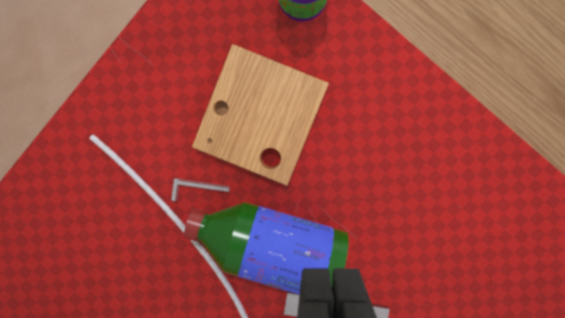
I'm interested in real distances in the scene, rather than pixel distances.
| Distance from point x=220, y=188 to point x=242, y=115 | 82mm |
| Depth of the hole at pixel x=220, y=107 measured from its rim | 16mm |
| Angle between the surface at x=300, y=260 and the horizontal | 12 degrees |
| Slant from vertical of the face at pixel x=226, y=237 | 53 degrees |
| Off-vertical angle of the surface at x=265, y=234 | 56 degrees |
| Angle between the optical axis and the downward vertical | 7 degrees |
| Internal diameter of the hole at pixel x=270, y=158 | 22mm |
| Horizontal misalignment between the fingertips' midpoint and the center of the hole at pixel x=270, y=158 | 44mm |
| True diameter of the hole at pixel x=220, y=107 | 15mm |
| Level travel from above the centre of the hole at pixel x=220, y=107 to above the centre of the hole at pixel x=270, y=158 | 71mm |
